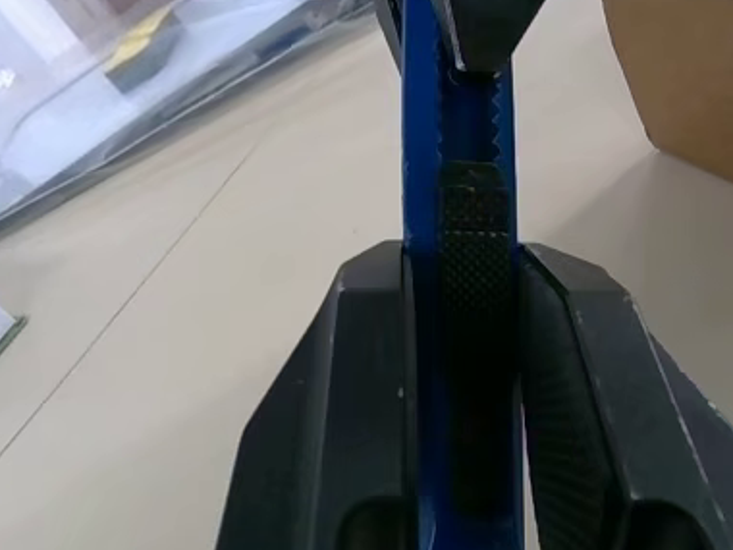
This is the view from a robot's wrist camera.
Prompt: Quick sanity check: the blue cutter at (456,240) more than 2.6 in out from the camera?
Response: yes

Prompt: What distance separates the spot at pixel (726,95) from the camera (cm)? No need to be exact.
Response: roughly 16 cm

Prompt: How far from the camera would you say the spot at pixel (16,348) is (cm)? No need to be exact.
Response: roughly 34 cm

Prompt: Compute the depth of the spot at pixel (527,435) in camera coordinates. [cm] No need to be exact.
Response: roughly 8 cm

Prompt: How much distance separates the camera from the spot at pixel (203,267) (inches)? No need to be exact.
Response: roughly 12 in

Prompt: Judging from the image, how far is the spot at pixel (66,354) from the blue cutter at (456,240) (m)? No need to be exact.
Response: roughly 0.26 m

